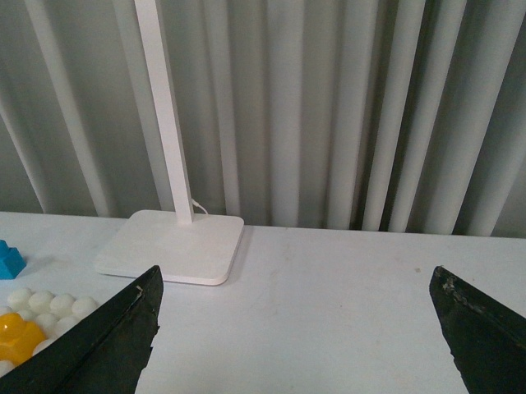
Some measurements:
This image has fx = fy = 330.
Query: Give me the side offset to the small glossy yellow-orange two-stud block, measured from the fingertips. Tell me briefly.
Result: 253mm left, more or less.
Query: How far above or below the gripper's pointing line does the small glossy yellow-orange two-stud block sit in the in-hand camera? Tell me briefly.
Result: Go 212mm down.
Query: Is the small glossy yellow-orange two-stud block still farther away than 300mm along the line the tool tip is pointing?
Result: No.
